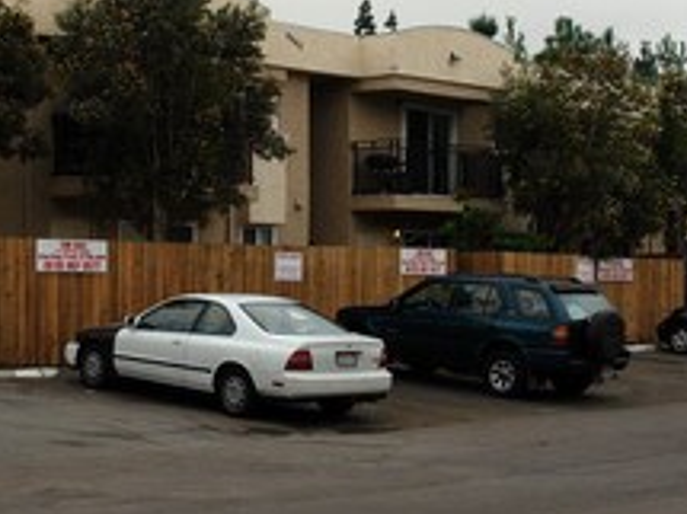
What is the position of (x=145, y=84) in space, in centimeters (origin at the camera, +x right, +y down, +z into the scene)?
(-315, -274, 2437)

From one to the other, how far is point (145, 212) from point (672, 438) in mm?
10964

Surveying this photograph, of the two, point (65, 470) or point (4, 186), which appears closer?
point (65, 470)

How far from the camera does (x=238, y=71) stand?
84.4 feet

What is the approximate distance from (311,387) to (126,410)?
228 centimetres

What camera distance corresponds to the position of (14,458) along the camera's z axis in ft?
47.1

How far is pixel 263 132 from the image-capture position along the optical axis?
2664 cm

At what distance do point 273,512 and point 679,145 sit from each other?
87.5 ft

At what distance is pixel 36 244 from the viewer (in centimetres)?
2189

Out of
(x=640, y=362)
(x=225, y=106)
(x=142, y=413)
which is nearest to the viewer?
(x=142, y=413)

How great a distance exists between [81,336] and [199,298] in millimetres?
2180

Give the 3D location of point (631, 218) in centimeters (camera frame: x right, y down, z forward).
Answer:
(628, -86, 3432)

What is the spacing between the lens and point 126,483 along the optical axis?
1301 centimetres

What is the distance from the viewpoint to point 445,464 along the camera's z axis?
50.1 feet

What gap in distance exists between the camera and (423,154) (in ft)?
115

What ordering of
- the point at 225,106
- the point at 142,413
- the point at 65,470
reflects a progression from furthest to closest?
the point at 225,106
the point at 142,413
the point at 65,470

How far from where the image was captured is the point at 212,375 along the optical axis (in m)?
18.7

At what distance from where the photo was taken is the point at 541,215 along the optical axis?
3378 cm

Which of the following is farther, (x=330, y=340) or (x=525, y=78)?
(x=525, y=78)

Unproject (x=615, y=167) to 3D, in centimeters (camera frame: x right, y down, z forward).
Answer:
(567, -189, 3275)

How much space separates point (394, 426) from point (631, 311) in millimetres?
15506

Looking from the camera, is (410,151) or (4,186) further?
(410,151)

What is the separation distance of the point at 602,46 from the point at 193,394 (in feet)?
61.1
